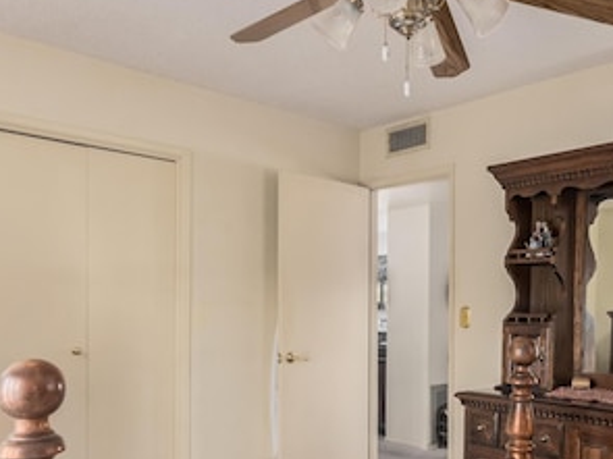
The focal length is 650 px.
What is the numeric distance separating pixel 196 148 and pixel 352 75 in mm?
1005

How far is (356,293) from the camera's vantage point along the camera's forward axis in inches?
173

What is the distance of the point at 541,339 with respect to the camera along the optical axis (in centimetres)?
307

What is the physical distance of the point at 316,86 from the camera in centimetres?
386

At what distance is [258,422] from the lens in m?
4.04

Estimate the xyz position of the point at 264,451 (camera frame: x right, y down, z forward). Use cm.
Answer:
(-25, 140, 403)

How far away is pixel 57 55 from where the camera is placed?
3.60 metres

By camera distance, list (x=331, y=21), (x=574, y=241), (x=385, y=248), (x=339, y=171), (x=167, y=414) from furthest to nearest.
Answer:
(x=385, y=248), (x=339, y=171), (x=167, y=414), (x=574, y=241), (x=331, y=21)

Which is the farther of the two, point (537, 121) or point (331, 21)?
point (537, 121)

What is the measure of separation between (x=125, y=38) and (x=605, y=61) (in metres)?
2.33

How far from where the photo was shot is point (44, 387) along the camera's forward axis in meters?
1.04

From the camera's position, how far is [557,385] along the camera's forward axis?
303 cm

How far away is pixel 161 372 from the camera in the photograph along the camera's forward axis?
12.4 ft

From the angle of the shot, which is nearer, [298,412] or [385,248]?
[298,412]

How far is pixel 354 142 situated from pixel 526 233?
1.71 metres

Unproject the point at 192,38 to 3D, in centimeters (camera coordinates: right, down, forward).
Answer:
(-50, -87, 333)

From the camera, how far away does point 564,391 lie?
2.91m

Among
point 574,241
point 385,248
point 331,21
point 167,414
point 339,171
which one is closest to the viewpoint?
point 331,21

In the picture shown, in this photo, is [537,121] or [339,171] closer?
[537,121]

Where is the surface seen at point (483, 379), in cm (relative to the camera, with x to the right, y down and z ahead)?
(103, 87, 362)

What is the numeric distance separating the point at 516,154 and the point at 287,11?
1990 millimetres

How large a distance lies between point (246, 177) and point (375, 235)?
3.26ft

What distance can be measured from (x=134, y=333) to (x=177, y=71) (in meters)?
1.43
